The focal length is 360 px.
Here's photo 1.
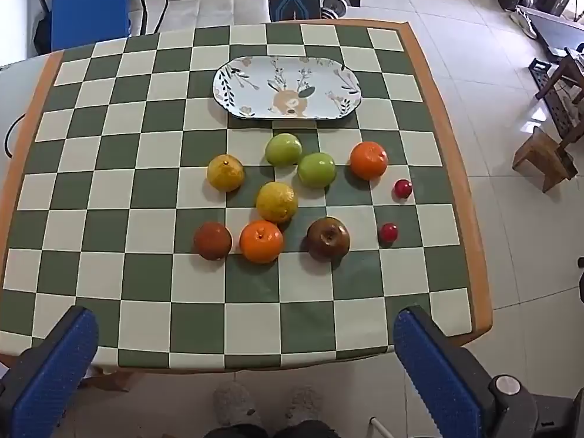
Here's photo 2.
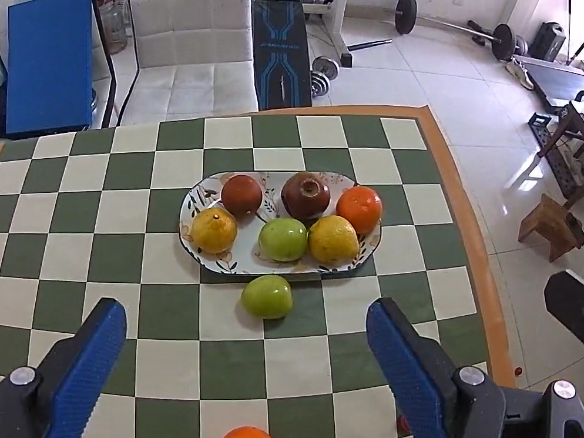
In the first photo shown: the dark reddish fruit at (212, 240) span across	5.5 cm.
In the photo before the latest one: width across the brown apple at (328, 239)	6.6 cm.
